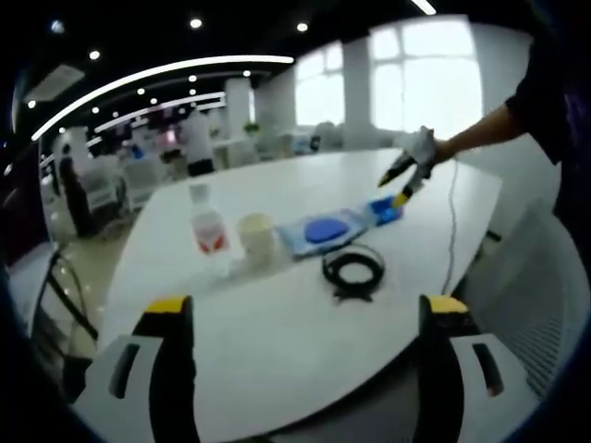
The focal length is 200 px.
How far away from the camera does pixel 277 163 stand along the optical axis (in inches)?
46.81

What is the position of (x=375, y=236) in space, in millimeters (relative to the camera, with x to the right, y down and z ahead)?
(187, 35, 431)

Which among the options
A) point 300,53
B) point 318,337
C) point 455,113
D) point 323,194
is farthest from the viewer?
point 300,53

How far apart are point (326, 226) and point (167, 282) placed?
375mm

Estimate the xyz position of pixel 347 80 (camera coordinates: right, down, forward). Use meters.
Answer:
(0.881, -2.444, 2.698)

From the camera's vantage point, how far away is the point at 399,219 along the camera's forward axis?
0.491 meters

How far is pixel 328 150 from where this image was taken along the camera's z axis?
2472 mm

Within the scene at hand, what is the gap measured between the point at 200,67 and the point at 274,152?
11.955 ft

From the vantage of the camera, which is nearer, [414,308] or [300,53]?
[414,308]

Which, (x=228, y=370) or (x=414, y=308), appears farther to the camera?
(x=414, y=308)

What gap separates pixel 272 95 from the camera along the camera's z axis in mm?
5191

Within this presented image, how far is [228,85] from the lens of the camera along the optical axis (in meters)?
4.524

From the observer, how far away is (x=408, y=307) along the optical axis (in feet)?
0.817

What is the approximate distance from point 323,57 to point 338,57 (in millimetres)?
465

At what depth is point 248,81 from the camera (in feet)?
15.562

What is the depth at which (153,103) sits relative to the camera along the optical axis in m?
4.044

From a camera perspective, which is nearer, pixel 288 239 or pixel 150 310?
pixel 150 310

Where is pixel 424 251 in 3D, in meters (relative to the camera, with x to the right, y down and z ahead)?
(0.283, 0.067, 0.361)

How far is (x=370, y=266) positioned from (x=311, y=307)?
14.0cm

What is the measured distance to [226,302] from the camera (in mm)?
286

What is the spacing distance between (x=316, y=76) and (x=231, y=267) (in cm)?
455.1

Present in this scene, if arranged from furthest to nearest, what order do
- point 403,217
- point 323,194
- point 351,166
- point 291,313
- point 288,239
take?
point 351,166
point 323,194
point 403,217
point 288,239
point 291,313

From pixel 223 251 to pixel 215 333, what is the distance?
5.47 inches
